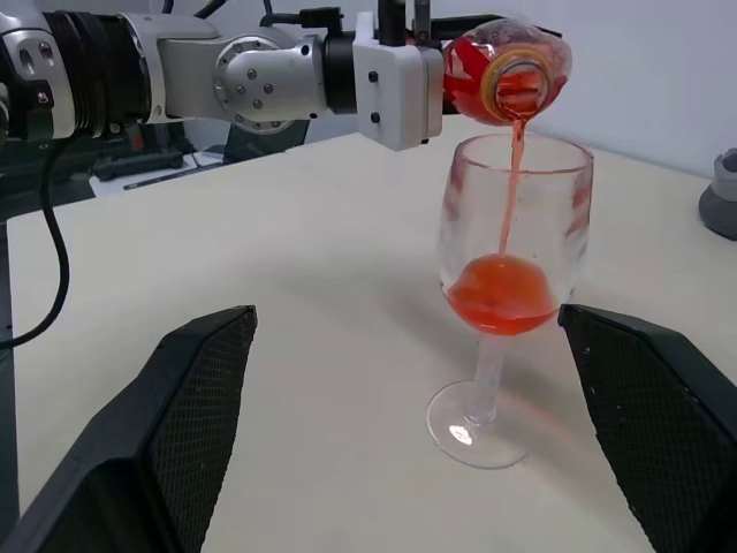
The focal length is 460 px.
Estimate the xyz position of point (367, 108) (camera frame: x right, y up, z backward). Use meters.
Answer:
(0.004, 0.085, -0.235)

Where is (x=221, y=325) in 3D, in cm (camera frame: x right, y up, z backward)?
(-2.6, -1.0, -8.4)

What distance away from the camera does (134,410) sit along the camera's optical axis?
0.06 meters

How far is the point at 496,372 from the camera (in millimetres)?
251

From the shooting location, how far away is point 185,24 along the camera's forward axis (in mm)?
263

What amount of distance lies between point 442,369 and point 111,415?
0.948ft

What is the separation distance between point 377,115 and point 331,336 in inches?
7.43

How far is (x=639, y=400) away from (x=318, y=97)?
0.24 m

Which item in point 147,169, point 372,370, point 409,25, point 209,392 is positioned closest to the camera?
point 209,392

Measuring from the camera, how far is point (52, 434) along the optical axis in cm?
29.1

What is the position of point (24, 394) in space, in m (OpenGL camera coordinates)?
(-0.240, -0.087, -0.321)

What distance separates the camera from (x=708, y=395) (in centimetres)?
6.3

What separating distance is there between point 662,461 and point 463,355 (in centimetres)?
27.7

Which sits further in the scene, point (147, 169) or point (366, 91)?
point (147, 169)

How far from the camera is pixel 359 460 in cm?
26.9

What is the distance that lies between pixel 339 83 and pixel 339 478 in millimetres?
229

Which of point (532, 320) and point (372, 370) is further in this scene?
point (372, 370)

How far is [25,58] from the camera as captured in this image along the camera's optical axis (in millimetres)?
214

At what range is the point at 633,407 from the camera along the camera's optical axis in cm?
7.6

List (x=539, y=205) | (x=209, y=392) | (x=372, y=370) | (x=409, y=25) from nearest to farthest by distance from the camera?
(x=209, y=392), (x=539, y=205), (x=409, y=25), (x=372, y=370)

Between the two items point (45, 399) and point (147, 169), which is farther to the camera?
point (147, 169)

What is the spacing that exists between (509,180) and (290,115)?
0.15 m

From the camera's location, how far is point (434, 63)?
212mm
